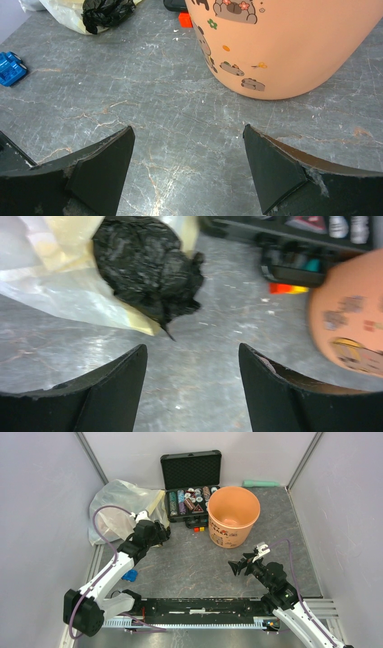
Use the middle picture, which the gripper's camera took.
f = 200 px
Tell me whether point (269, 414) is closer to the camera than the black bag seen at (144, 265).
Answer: yes
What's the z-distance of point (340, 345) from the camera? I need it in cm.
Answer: 30.8
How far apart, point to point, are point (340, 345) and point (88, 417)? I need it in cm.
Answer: 36.2
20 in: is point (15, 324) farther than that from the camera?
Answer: no
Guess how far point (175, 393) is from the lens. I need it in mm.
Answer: 288
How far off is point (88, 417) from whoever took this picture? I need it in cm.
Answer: 6.8
